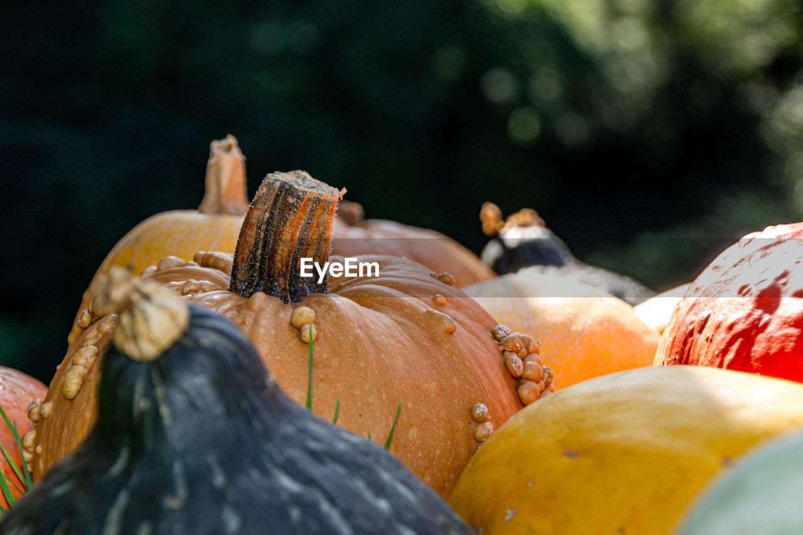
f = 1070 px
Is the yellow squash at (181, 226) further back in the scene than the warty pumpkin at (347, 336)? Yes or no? Yes.
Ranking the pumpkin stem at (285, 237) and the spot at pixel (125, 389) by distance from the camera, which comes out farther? The pumpkin stem at (285, 237).
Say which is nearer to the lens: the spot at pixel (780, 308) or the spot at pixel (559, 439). The spot at pixel (559, 439).
